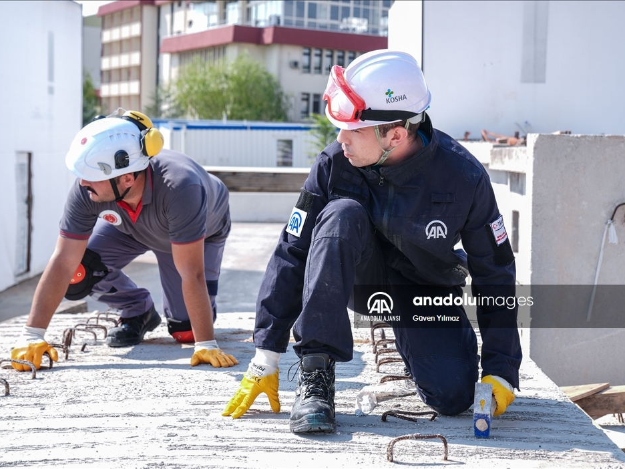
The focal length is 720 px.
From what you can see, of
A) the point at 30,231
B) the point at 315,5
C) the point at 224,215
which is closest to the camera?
the point at 224,215

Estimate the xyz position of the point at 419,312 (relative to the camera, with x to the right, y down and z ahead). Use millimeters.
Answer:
(415, 301, 2799)

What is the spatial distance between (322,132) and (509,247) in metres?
26.5

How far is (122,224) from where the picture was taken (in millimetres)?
3777

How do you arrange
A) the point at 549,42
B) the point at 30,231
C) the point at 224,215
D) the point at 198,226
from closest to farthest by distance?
1. the point at 198,226
2. the point at 224,215
3. the point at 549,42
4. the point at 30,231

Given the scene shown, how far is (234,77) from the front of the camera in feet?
151

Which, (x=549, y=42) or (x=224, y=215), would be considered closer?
(x=224, y=215)

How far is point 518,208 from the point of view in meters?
4.18

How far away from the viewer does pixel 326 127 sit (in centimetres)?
2864

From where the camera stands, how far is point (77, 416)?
9.14 feet

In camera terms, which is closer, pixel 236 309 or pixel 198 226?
pixel 198 226

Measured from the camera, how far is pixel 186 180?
3.50 metres

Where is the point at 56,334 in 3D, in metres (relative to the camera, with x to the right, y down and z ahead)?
(-1.49, 0.58, 4.19)

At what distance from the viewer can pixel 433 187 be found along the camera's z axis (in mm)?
2561

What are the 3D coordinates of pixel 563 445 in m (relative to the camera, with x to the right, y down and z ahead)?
(0.82, 0.69, 2.38)

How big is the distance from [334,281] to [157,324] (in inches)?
86.3

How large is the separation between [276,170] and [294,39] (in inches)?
1455

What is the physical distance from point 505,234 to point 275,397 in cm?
101

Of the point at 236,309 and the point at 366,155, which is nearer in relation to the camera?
the point at 366,155

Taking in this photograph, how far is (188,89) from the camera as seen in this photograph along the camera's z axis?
47547mm

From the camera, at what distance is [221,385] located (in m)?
3.14

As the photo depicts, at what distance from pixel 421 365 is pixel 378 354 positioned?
2.71 feet

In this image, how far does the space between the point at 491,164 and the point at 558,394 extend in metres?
1.96
